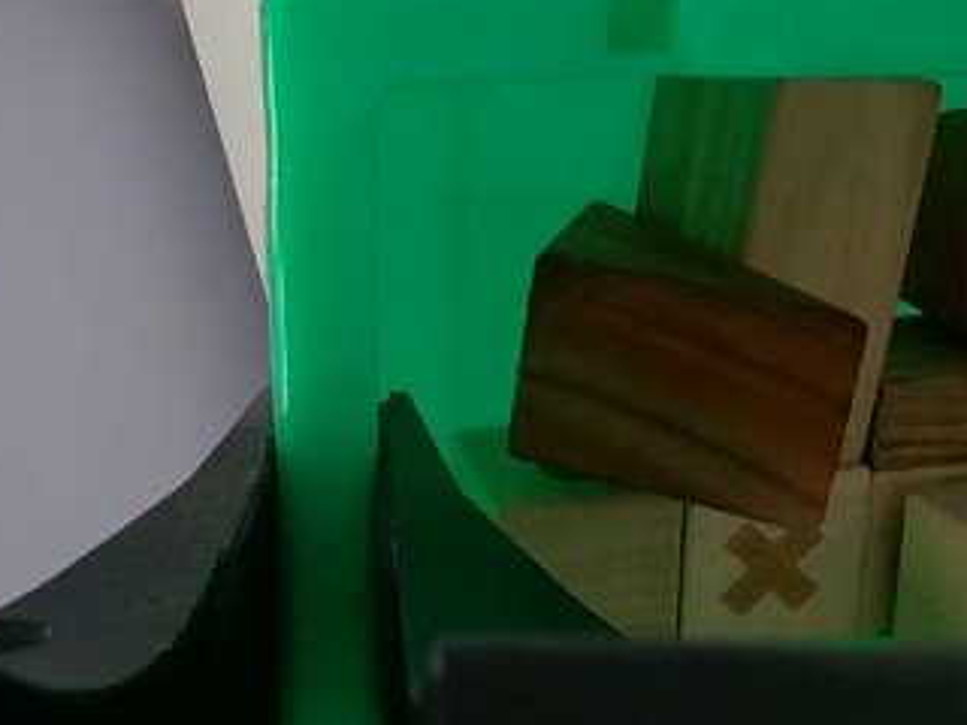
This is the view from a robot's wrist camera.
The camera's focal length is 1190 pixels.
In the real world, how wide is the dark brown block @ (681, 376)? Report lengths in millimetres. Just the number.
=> 43
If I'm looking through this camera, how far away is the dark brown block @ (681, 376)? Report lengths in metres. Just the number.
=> 0.158
